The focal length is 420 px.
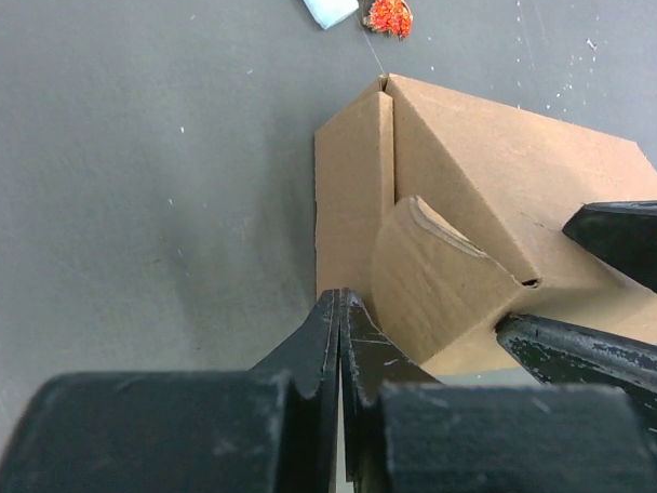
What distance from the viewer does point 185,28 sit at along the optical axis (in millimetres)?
162

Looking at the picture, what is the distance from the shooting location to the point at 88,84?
0.476ft

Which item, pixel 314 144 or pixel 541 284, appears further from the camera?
pixel 314 144

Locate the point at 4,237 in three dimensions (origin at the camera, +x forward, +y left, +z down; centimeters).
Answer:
(13.1, 10.0, -0.3)

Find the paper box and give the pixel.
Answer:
[493, 170]

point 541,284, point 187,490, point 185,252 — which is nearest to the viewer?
point 187,490

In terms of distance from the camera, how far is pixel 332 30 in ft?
0.640

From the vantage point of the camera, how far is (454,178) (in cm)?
12.2

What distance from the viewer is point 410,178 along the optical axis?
136 mm

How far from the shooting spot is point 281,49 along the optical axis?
0.181 metres

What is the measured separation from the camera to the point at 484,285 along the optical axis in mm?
106

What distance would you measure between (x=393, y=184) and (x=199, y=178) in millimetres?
74

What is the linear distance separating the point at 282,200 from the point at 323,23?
8.2 cm

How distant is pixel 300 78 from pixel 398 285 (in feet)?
0.352

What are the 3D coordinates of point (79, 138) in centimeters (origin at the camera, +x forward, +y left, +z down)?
(14.3, 8.4, -3.6)

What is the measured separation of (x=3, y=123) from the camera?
0.436 feet

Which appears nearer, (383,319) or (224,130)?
(383,319)

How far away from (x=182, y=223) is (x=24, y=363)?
0.215 feet
